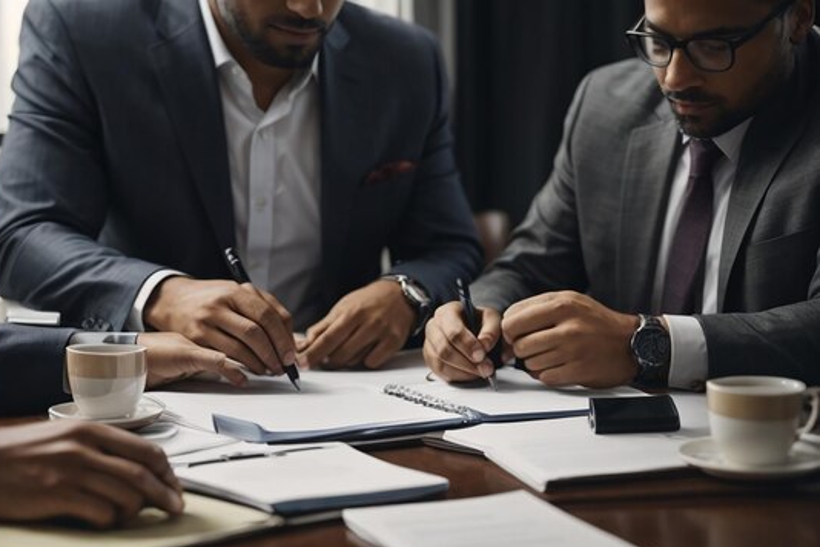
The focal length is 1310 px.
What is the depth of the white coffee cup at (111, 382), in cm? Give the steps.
Endpoints: (67, 382), (145, 382)
Actual size ≈ 9.0 cm
Apparent size = 145 − 67 = 78 px
Depth = focal length × actual size / apparent size = 1310 × 9.0 / 78 = 151.2 cm
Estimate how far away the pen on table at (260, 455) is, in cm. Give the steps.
Endpoints: (174, 465), (328, 446)
Actual size ≈ 16.5 cm
Apparent size = √((328 − 174)² + (465 − 446)²) = 155 px
Depth = focal length × actual size / apparent size = 1310 × 16.5 / 155 = 139.5 cm
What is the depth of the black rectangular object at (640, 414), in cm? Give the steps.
Endpoints: (588, 417), (679, 412)
Actual size ≈ 10.5 cm
Apparent size = √((679 − 588)² + (417 − 412)²) = 91 px
Depth = focal length × actual size / apparent size = 1310 × 10.5 / 91 = 151.2 cm
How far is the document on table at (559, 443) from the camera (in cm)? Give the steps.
Endpoints: (442, 443), (705, 402)
Actual size ≈ 29.2 cm
Apparent size = √((705 − 442)² + (443 − 402)²) = 266 px
Depth = focal length × actual size / apparent size = 1310 × 29.2 / 266 = 143.8 cm
